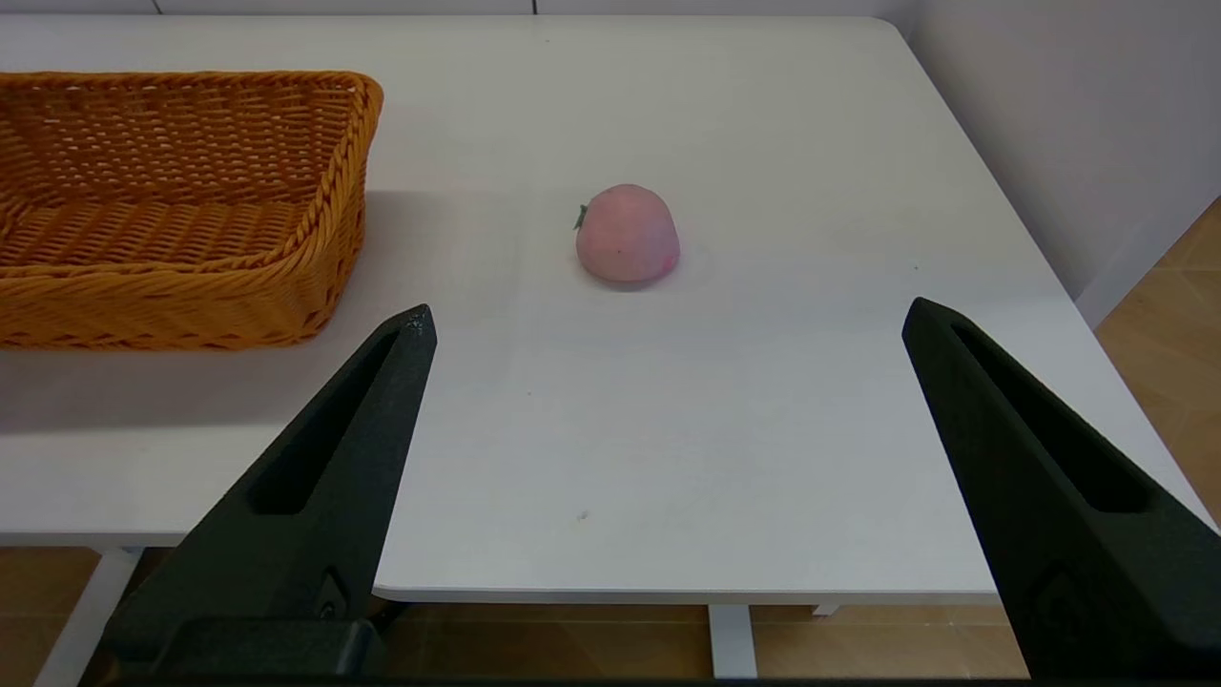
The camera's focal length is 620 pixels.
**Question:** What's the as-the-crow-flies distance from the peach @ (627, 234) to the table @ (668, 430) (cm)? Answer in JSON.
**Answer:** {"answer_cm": 12.8}

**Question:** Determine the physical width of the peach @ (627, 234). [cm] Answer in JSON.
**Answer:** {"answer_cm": 6.8}

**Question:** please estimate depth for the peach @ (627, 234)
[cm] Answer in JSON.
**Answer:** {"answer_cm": 38.8}

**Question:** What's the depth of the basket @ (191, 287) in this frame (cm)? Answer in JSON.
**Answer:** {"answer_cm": 30.7}

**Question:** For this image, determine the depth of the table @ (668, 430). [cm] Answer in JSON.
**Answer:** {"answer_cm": 34.1}

